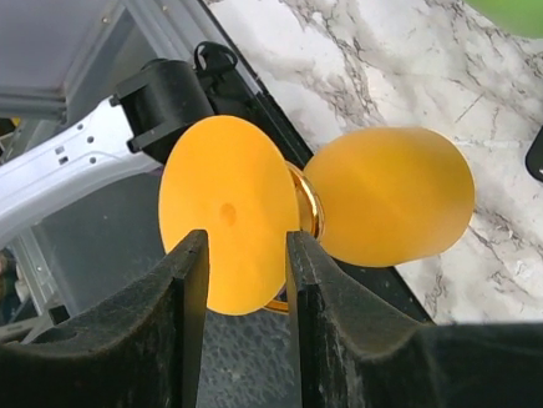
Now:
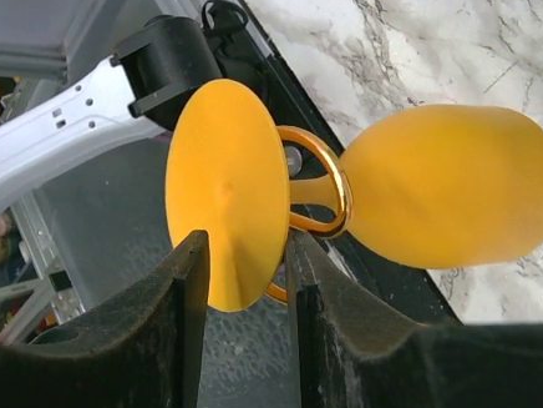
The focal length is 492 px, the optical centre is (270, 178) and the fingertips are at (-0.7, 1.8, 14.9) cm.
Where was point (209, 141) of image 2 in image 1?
[203, 171]
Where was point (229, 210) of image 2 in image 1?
[221, 229]
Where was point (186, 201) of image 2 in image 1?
[181, 224]
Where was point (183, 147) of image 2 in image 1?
[177, 176]
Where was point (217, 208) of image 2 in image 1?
[212, 227]
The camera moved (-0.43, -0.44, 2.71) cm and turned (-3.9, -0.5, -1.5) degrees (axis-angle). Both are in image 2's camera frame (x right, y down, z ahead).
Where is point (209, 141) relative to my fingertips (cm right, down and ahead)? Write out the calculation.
Same point in image 1: (203, 171)
Lens distortion: small
Without the rotation = (203, 171) rotated by (3.9, 0.5, 1.5) degrees = (208, 136)
Shift in y = 136 - 141 = -5 px, too small to triangulate
Depth by eye ≈ 16.6 cm
Right of the camera = (x - centre x) * depth / focal length = (209 - 270) * 16.6 / 492 = -2.1 cm
Down from the camera = (y - centre y) * depth / focal length = (141 - 178) * 16.6 / 492 = -1.2 cm
From the fingertips = (right, down, depth) - fingertips = (-2.1, -1.2, 16.6) - (-0.7, 1.8, 14.9) = (-1.4, -3.0, 1.7) cm
Between the fingers? no
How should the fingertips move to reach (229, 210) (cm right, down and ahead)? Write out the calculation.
Same point in image 1: (221, 229)
Lens distortion: small
Without the rotation = (221, 229) rotated by (3.9, 0.5, 1.5) degrees = (225, 194)
Shift in y = 194 - 210 = -16 px
Pixels from centre = 194 - 178 = 16 px
Depth = (focal length * move down - pixels from centre * move ahead) / shift = (492 * (-0.44) - 16 * 2.71) / (-16) = (-216.48 - 43.36) / (-16) = -259.84 / (-16) = 16.2 cm
Right of the camera = (x - centre x) * depth / focal length = (229 - 270) * 16.2 / 492 = -1.3 cm
Down from the camera = (y - centre y) * depth / focal length = (210 - 178) * 16.2 / 492 = 1.1 cm
From the fingertips = (right, down, depth) - fingertips = (-1.3, 1.1, 16.2) - (-0.7, 1.8, 14.9) = (-0.6, -0.7, 1.3) cm
Between the fingers? maybe
